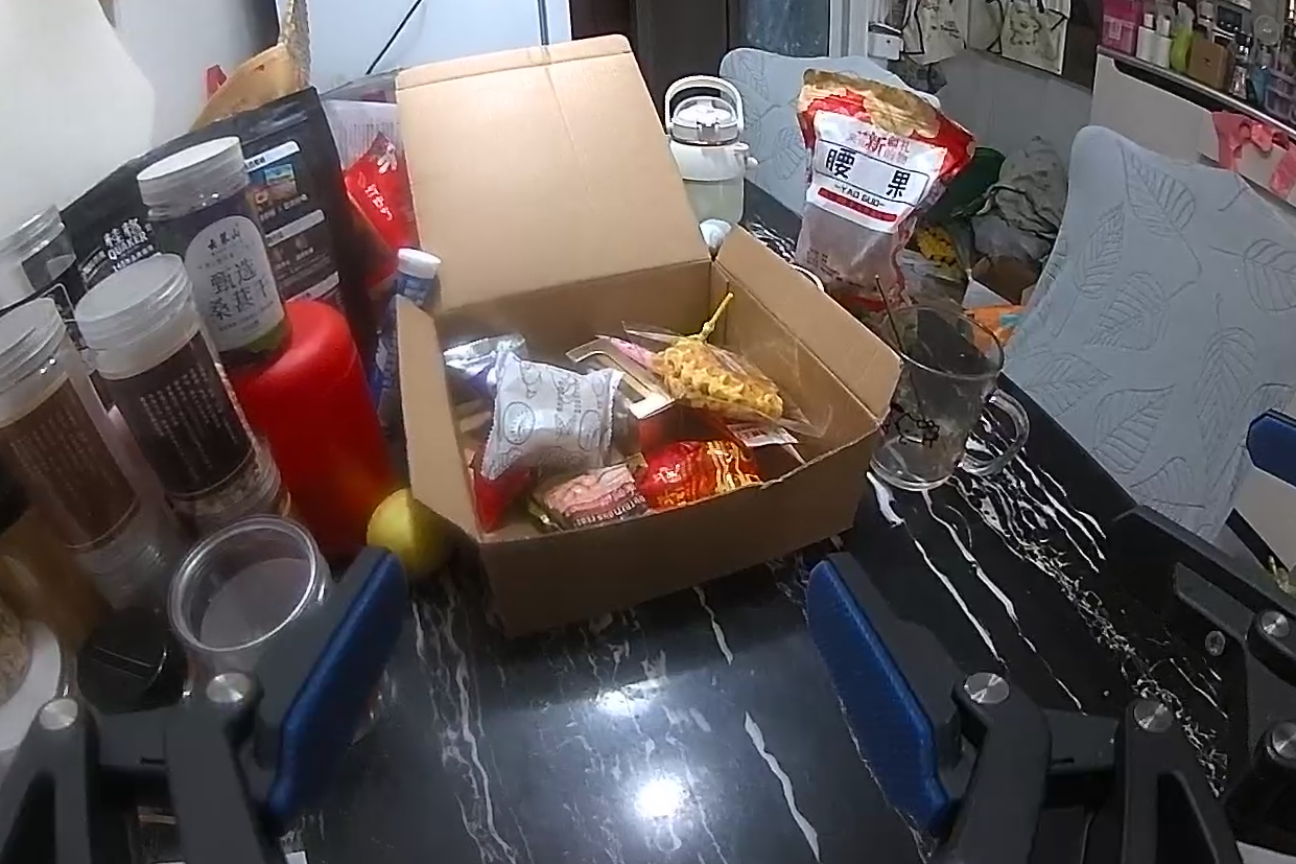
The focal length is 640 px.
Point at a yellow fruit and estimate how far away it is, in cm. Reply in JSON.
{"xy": [403, 524], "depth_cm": 36.0}
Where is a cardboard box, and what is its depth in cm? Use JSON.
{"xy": [548, 194], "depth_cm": 51.2}
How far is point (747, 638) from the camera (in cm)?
33.8
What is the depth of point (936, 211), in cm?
211.8
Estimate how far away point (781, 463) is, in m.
0.430
